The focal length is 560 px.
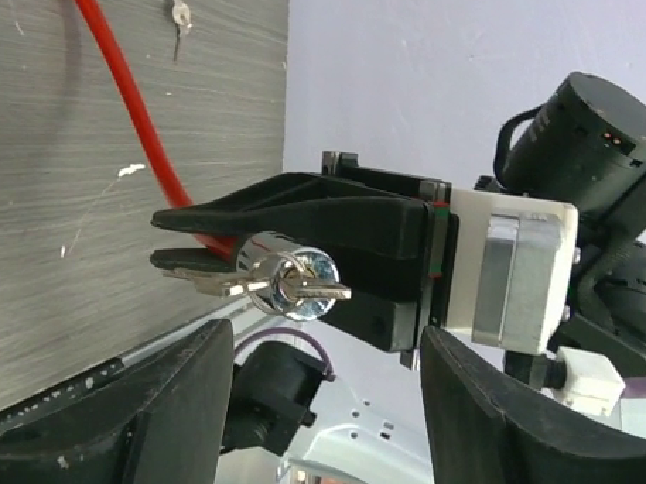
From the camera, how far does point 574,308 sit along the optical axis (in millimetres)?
268

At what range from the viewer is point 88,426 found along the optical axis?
3.01 inches

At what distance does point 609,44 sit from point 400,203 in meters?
0.535

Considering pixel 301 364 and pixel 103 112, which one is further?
pixel 301 364

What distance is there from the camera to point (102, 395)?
3.61 inches

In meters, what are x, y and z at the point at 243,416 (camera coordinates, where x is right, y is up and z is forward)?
(-0.063, -0.140, 0.436)

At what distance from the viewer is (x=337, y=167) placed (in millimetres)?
281

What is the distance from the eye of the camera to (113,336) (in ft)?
1.474

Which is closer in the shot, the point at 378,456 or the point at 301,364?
the point at 378,456

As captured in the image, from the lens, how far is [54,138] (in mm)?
376

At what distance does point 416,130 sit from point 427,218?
51.2cm

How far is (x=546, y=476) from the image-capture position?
0.199 feet

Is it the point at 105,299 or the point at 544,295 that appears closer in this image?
the point at 544,295

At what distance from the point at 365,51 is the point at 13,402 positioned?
0.553 m

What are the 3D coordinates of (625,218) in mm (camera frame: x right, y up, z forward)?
(141, 11, 254)

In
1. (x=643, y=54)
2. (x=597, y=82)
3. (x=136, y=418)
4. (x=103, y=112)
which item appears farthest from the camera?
(x=643, y=54)

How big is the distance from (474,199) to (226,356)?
11.9 centimetres

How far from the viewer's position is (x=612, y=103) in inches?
9.79

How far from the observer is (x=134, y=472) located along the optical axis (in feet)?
0.247

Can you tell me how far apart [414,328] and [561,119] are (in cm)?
11.6

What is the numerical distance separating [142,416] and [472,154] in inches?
25.62

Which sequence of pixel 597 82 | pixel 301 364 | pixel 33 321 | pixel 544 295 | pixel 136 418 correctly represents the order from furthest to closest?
pixel 301 364, pixel 33 321, pixel 597 82, pixel 544 295, pixel 136 418

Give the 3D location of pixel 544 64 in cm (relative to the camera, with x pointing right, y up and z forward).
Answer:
(25.4, 20.4, 63.8)
